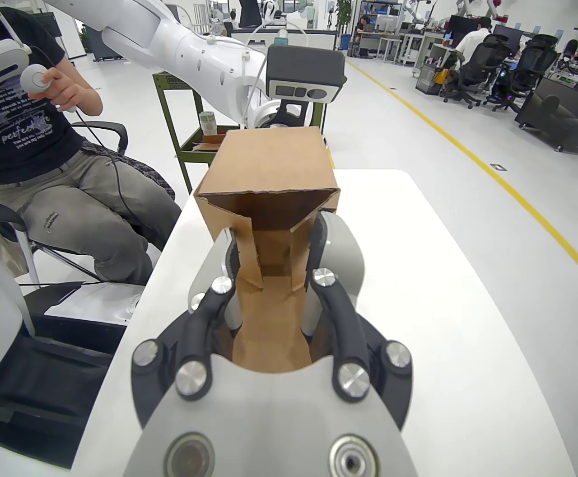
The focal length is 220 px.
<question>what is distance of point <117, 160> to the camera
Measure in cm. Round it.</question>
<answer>roughly 72 centimeters</answer>
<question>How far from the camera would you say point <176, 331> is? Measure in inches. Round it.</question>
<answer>roughly 3 inches</answer>
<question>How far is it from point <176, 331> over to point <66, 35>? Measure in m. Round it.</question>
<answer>roughly 5.57 meters</answer>
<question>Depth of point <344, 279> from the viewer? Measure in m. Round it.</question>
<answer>roughly 0.10 meters</answer>
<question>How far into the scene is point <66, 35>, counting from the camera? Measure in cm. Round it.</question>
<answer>roughly 313 centimeters</answer>
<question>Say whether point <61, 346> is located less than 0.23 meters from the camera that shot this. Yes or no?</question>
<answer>no</answer>
